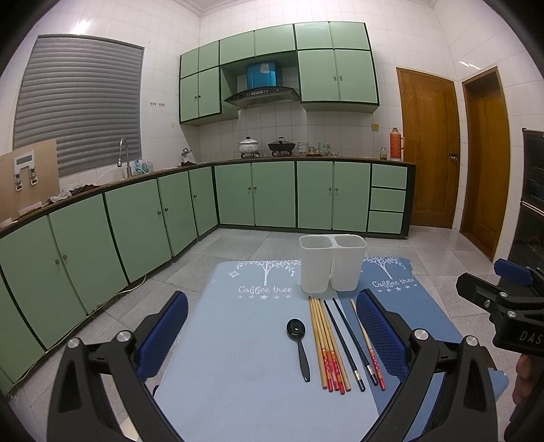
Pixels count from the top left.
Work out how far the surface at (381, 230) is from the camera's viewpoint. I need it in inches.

75.3 inches or so.

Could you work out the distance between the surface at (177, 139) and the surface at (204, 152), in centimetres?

Roughly 53.7 centimetres.

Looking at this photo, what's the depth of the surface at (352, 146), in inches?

It's about 86.1 inches away.

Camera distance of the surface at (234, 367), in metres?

Around 0.292 metres.

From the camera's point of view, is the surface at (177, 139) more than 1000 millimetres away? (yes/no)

yes

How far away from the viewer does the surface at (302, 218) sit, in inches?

The camera is 84.1 inches from the surface at (302, 218).

